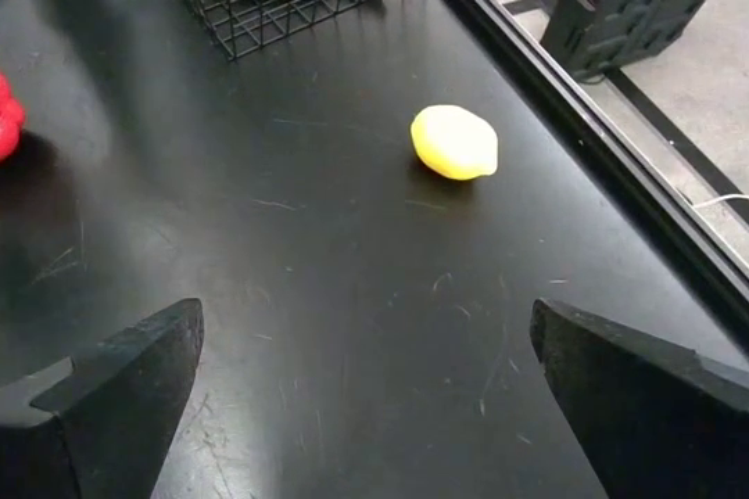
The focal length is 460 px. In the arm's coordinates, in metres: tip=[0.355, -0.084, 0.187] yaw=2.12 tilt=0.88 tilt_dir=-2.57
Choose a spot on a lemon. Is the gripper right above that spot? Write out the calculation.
Lemon: at (455, 143)
Going straight down, the gripper lands at: (361, 434)
Offset right in the picture ≈ 0.071 m
Offset up in the picture ≈ 0.190 m
Picture right, in the arm's axes = (cos(yaw), sin(yaw)) = (cos(2.12), sin(2.12)) = (-0.522, 0.853)
Picture up, in the arm's axes = (-sin(yaw), cos(yaw)) = (-0.853, -0.522)
Move = offset right × picture right + offset up × picture up = 0.071 × (-0.522, 0.853) + 0.190 × (-0.853, -0.522) = (-0.199, -0.039) m
Goal = tip + move = (0.355, -0.084) + (-0.199, -0.039) = (0.156, -0.123) m
Length of the move = √((-0.199)² + (-0.039)²) = 0.203 m
Lined up (within 0.02 m)? 0.203 ≥ 0.02, so no
